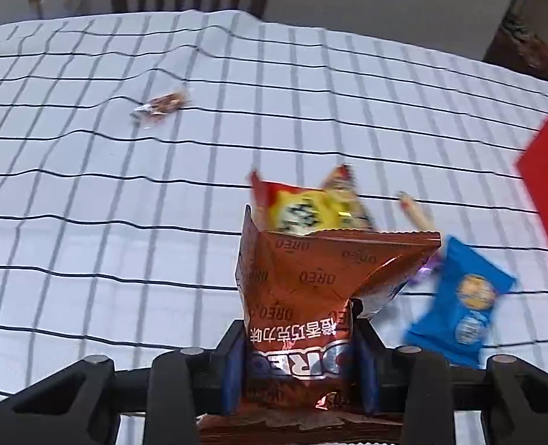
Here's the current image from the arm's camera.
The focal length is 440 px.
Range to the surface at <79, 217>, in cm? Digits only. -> 31
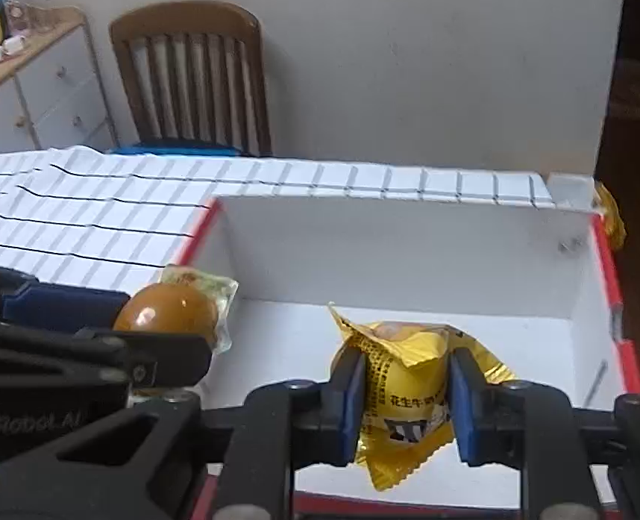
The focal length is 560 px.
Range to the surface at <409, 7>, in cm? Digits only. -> 108
